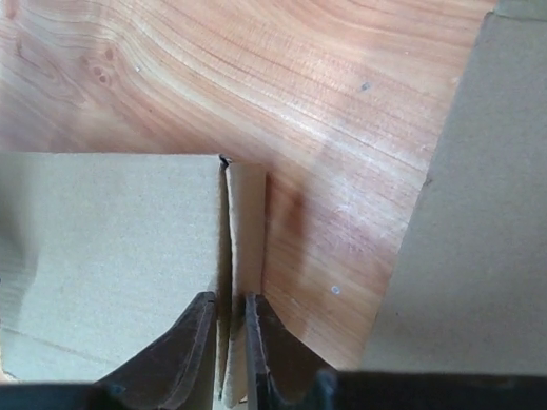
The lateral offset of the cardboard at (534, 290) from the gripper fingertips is 3.4 inches right.
